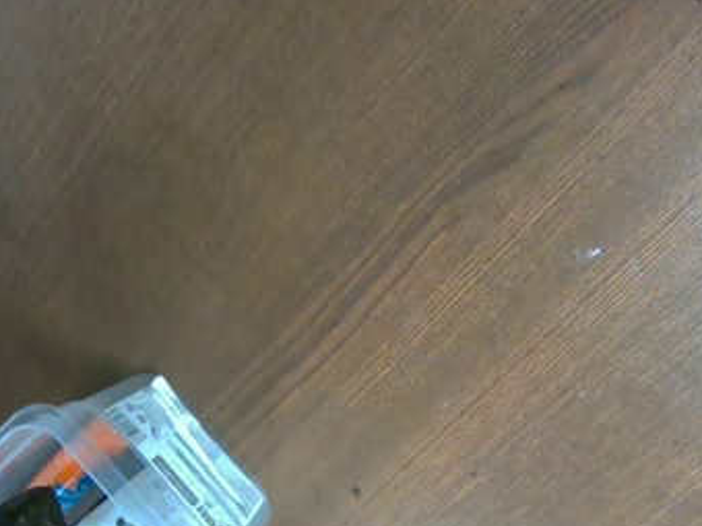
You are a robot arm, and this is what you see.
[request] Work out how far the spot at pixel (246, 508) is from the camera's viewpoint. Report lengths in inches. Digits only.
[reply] 14.6
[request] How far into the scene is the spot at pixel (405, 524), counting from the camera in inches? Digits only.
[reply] 14.5
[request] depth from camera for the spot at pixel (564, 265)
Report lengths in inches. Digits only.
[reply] 12.8
